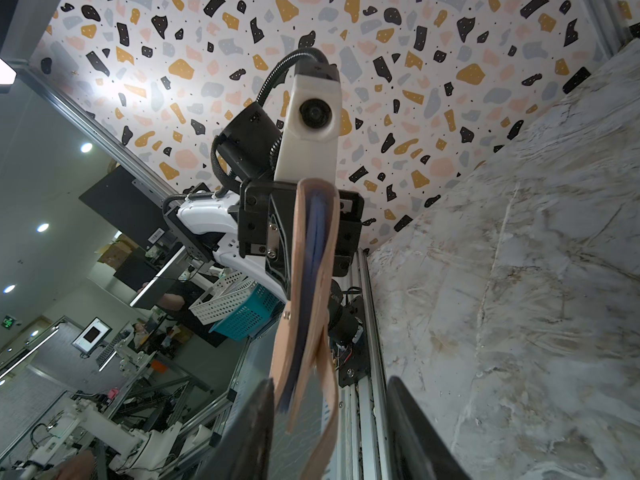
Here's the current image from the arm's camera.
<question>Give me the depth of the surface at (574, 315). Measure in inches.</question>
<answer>11.6 inches</answer>
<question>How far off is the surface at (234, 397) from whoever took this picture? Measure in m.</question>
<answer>0.803 metres</answer>
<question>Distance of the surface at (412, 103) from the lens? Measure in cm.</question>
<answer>65.9 centimetres</answer>
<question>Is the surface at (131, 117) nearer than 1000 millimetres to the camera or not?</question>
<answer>yes</answer>
